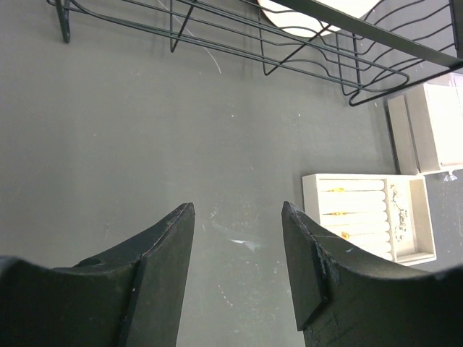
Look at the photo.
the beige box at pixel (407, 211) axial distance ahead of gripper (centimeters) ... 16.9
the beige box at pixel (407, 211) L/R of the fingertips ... right
